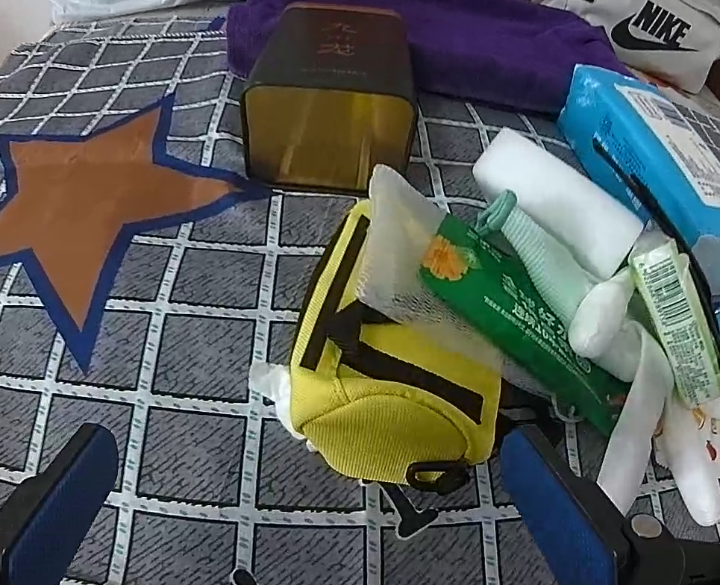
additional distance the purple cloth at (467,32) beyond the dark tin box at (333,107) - 20cm
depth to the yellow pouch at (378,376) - 13cm
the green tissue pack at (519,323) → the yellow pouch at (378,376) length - 6cm
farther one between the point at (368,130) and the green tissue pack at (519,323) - the point at (368,130)
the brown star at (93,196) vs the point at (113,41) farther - the point at (113,41)
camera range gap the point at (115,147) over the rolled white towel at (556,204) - 5cm
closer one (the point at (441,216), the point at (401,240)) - the point at (401,240)
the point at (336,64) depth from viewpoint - 20cm
